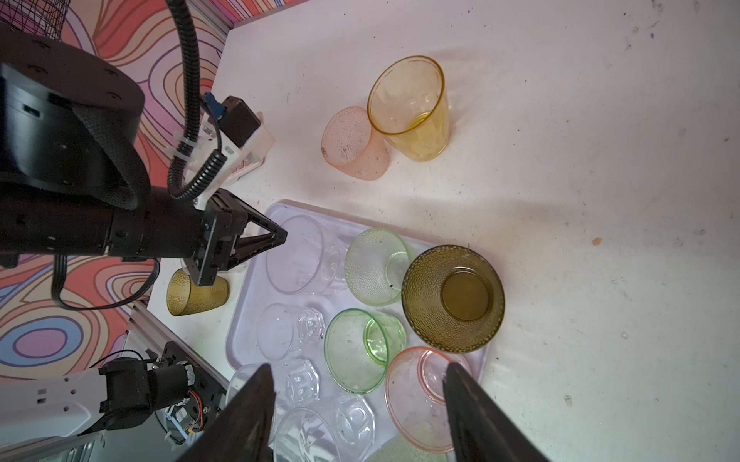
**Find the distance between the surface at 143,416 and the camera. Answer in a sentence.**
Looking through the camera, the surface at 143,416 is about 0.398 m away.

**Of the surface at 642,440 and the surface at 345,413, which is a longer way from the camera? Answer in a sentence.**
Comparing how far the surface at 642,440 and the surface at 345,413 are from the camera, the farther is the surface at 345,413.

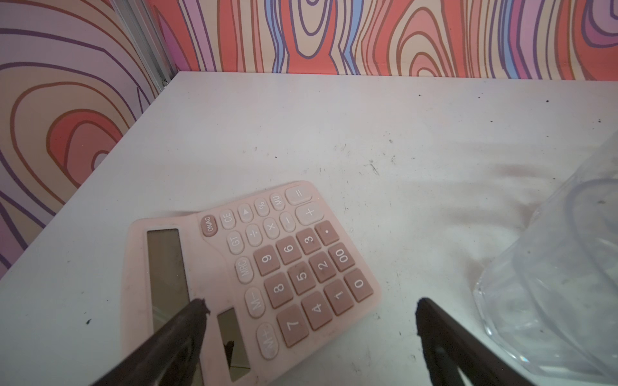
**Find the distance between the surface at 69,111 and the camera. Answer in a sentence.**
Looking through the camera, the surface at 69,111 is about 0.260 m away.

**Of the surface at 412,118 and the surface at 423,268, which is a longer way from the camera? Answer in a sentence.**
Comparing how far the surface at 412,118 and the surface at 423,268 are from the camera, the farther is the surface at 412,118.

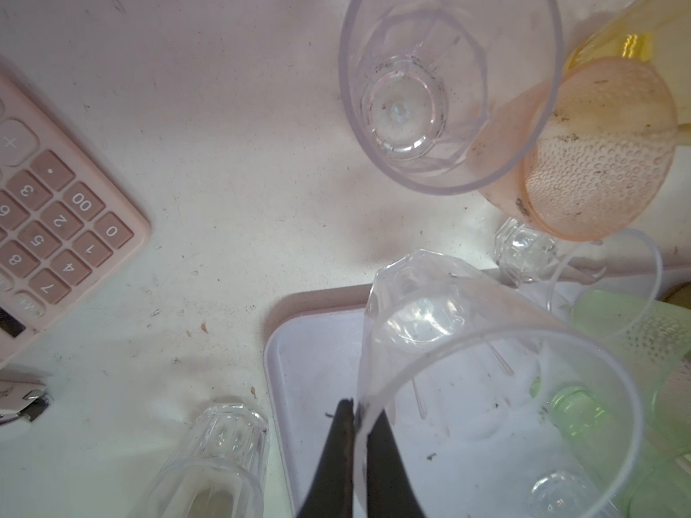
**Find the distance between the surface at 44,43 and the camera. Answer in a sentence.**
Looking through the camera, the surface at 44,43 is about 0.171 m away.

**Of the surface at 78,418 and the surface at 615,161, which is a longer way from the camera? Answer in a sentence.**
Comparing how far the surface at 78,418 and the surface at 615,161 are from the camera, the farther is the surface at 78,418.

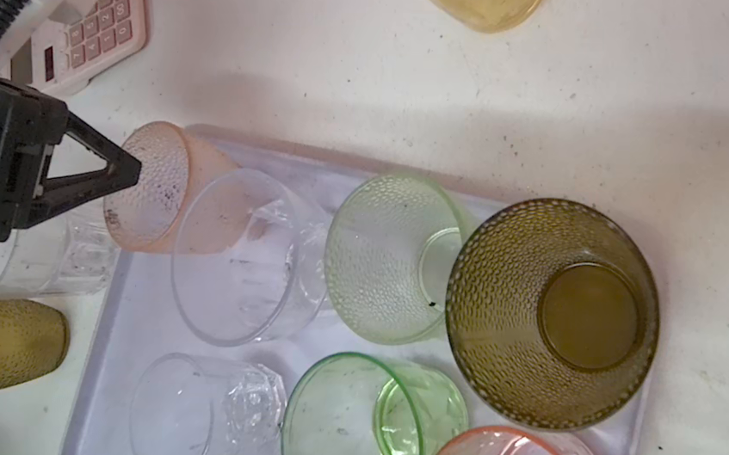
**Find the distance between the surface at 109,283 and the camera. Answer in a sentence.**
Looking through the camera, the surface at 109,283 is about 0.464 m away.

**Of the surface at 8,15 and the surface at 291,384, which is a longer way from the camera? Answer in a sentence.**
Comparing how far the surface at 8,15 and the surface at 291,384 are from the camera, the farther is the surface at 291,384.

